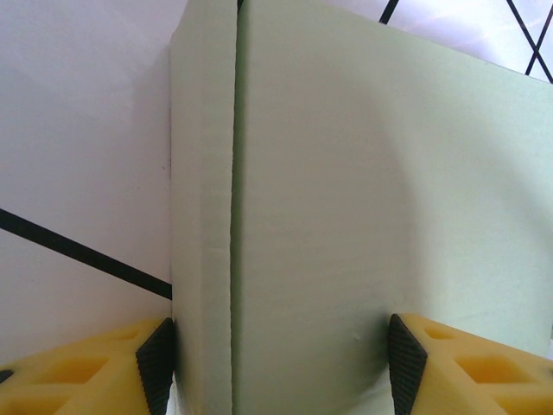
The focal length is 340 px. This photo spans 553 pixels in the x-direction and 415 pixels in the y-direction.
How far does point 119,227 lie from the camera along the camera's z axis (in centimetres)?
9.0

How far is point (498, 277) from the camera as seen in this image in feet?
0.361

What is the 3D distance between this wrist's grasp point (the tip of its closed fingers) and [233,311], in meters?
0.032

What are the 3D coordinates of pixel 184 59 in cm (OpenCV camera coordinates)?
(-2.0, -3.3, 7.4)

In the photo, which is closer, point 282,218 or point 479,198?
point 282,218

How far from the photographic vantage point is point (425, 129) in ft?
0.282

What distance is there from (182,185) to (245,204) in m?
0.018

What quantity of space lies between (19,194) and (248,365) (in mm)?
65

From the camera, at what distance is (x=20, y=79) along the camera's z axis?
7.7 cm

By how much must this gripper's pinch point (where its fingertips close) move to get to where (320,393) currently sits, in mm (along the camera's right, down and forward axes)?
(10, 10, -12)

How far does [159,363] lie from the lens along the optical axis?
0.084 meters

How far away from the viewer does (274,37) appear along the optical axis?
66 mm

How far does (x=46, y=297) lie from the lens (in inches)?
3.25

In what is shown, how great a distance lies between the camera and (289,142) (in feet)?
0.226

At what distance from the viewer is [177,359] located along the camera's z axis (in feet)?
0.288

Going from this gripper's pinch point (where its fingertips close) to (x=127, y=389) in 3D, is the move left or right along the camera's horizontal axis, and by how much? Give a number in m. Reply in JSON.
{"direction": "left", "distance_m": 0.031}

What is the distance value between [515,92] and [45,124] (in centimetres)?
13.1

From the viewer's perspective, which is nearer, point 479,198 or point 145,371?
point 145,371

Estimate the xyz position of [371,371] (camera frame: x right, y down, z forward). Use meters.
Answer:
(0.025, 0.042, 0.088)

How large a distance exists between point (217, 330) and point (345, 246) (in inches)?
1.32

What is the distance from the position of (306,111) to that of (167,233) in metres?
0.053

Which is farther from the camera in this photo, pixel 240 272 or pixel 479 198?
pixel 479 198

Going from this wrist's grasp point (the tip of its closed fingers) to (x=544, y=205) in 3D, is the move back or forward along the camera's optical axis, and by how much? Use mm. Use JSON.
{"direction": "forward", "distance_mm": 26}

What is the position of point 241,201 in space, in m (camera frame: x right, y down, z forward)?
(-0.006, -0.002, 0.066)

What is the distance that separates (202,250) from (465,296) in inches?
3.26
